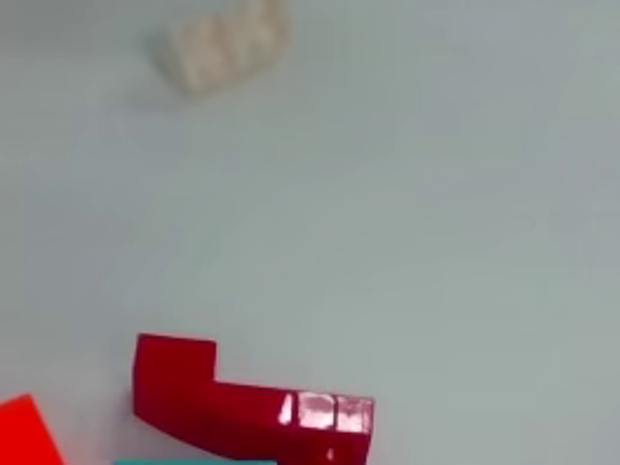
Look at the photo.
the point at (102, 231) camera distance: 31 cm
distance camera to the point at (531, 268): 31 cm
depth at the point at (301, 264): 31 cm
